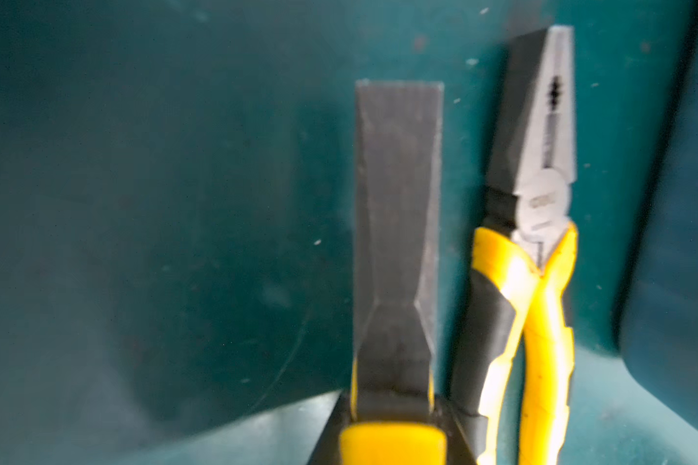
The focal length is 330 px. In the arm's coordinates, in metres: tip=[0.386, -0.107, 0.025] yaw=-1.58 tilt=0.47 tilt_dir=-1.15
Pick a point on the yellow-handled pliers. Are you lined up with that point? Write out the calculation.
Yellow-handled pliers: at (527, 234)
Going straight down, the gripper lands at: (376, 381)
Error right in the picture ≈ 0.042 m
Error up in the picture ≈ 0.046 m
Picture right, in the arm's axes = (cos(yaw), sin(yaw)) = (cos(-1.58), sin(-1.58)) = (-0.009, -1.000)
Picture up, in the arm's axes = (-sin(yaw), cos(yaw)) = (1.000, -0.009)
Move = error right × picture right + error up × picture up = 0.042 × (-0.009, -1.000) + 0.046 × (1.000, -0.009) = (0.046, -0.042) m
New position = tip + move = (0.386, -0.107) + (0.046, -0.042) = (0.432, -0.149) m
Length of the move = √(0.046² + (-0.042)²) = 0.062 m
Lined up (within 0.02 m)? 0.062 ≥ 0.02, so no
